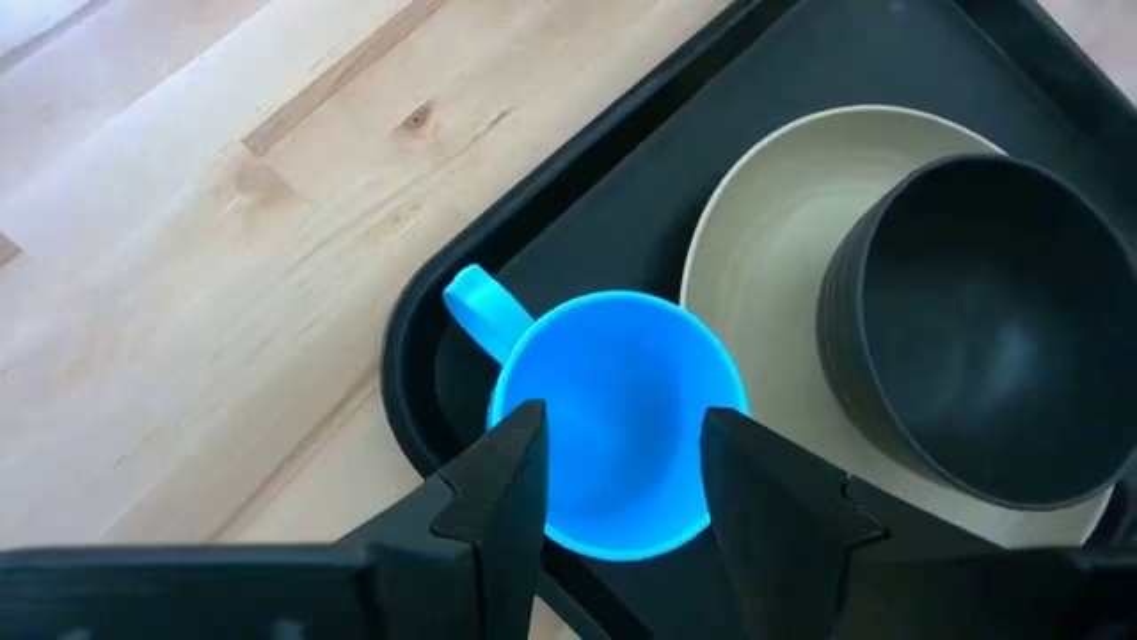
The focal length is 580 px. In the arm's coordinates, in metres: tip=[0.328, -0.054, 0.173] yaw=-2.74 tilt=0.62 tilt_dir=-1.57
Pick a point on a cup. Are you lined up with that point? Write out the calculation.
Cup: at (612, 418)
Where the gripper would land, going straight down: (498, 443)
Offset right in the image ≈ 0.053 m
Offset up in the image ≈ 0.011 m
Image right, in the arm's axes = (cos(yaw), sin(yaw)) = (cos(-2.74), sin(-2.74)) = (-0.920, -0.391)
Image up, in the arm's axes = (-sin(yaw), cos(yaw)) = (0.391, -0.920)
Move = offset right × image right + offset up × image up = 0.053 × (-0.920, -0.391) + 0.011 × (0.391, -0.920) = (-0.044, -0.031) m
Target = tip + move = (0.328, -0.054) + (-0.044, -0.031) = (0.284, -0.085) m
Distance to move = √((-0.044)² + (-0.031)²) = 0.054 m
Lined up (within 0.02 m)? 0.054 ≥ 0.02, so no
